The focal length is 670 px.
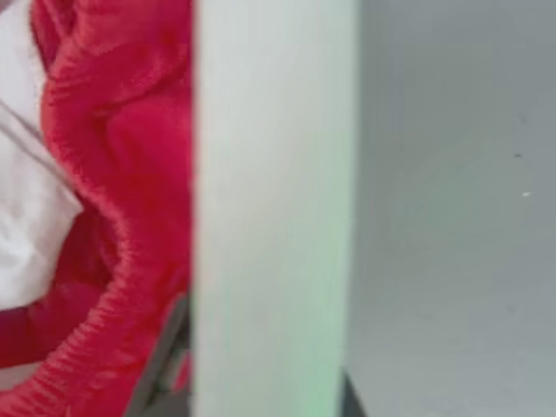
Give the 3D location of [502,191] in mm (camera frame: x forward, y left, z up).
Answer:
(235, -75, 6)

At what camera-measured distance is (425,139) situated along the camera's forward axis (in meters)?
0.235

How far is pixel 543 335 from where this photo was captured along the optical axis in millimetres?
243

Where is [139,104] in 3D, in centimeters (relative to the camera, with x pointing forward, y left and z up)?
(16.3, 3.4, 2.5)

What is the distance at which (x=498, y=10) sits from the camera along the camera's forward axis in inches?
8.82

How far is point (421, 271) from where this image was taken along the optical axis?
243mm

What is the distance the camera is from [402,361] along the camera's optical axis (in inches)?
9.88

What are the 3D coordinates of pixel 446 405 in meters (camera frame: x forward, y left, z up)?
(0.252, -0.062, -0.073)

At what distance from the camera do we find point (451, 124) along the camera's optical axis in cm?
23.3

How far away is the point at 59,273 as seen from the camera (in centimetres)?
18.3

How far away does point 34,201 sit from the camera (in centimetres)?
17.2

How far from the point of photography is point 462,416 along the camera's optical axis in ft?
0.828
